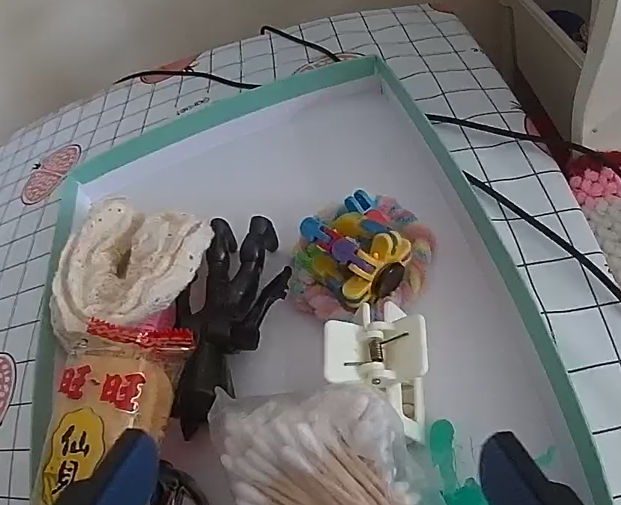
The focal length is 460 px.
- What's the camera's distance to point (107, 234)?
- about 8.5 inches
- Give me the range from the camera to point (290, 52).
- about 14.9 inches
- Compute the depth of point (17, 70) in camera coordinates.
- about 18.2 inches
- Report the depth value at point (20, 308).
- about 10.8 inches
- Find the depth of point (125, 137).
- about 14.2 inches
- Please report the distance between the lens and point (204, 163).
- about 11.7 inches
